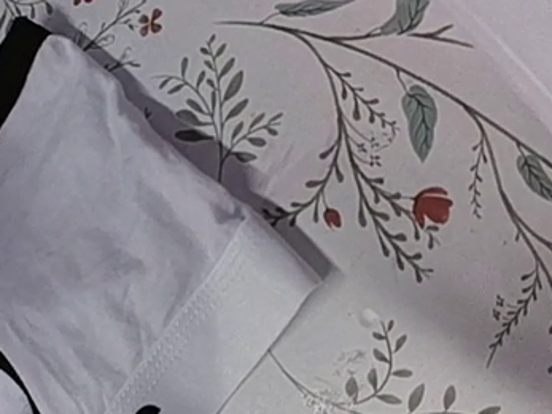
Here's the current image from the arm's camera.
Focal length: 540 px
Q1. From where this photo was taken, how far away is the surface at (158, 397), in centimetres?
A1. 17.5 cm.

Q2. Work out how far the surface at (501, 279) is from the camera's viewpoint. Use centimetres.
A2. 14.4 cm.

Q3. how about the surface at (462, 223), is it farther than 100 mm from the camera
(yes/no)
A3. Yes.

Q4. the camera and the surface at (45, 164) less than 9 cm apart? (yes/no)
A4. No.

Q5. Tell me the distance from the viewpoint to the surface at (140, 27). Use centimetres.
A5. 20.4 cm.

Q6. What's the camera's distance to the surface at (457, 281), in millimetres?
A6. 149 mm.

